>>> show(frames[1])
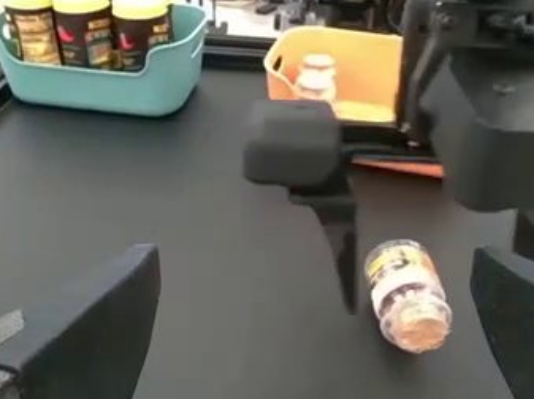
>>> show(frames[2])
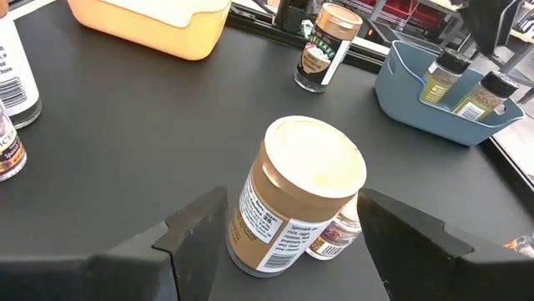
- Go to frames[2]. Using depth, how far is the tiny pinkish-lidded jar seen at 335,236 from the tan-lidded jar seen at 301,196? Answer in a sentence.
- They're about 3.6 in apart.
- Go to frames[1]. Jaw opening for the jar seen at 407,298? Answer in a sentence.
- My estimate is 1.5 in.
